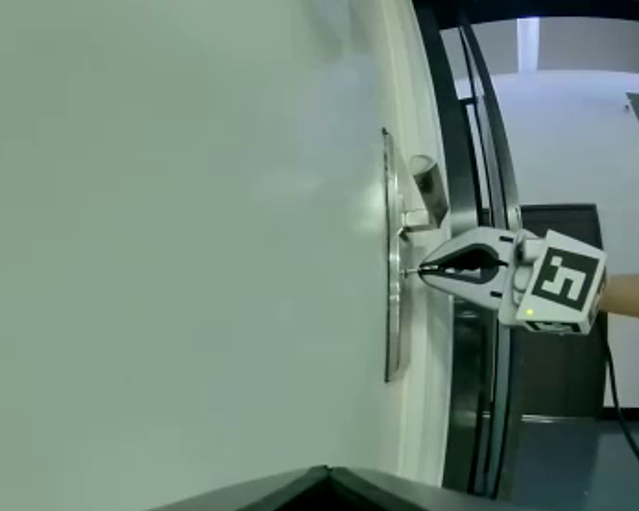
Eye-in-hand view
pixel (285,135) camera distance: 18cm
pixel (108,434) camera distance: 7cm
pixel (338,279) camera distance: 22cm
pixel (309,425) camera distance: 16cm
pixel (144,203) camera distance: 10cm
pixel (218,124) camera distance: 13cm
